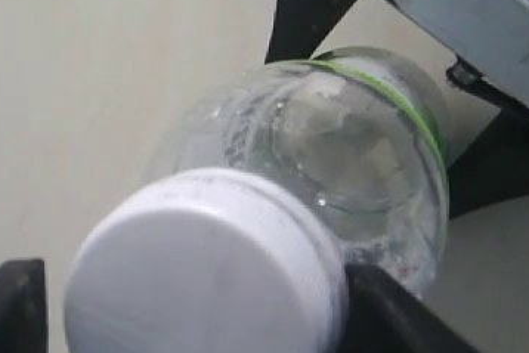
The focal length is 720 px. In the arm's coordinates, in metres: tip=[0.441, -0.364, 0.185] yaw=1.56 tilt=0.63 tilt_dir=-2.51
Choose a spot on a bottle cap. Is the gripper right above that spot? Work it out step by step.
Bottle cap: at (209, 350)
Where the gripper would land: (200, 316)
Offset right in the image: about 0.008 m
Offset up in the image: about -0.003 m
Image right, in the arm's axes = (cos(yaw), sin(yaw)) = (cos(1.56), sin(1.56)) = (0.011, 1.000)
Image up, in the arm's axes = (-sin(yaw), cos(yaw)) = (-1.000, 0.011)
Move = offset right * image right + offset up * image up = 0.008 * (0.011, 1.000) + (-0.003) * (-1.000, 0.011) = (0.003, 0.008) m
Goal = tip + move = (0.441, -0.364) + (0.003, 0.008) = (0.444, -0.356) m
Length of the move = sqrt(0.003^2 + 0.008^2) = 0.009 m
Lined up (within 0.02 m)? 0.009 < 0.02, so yes
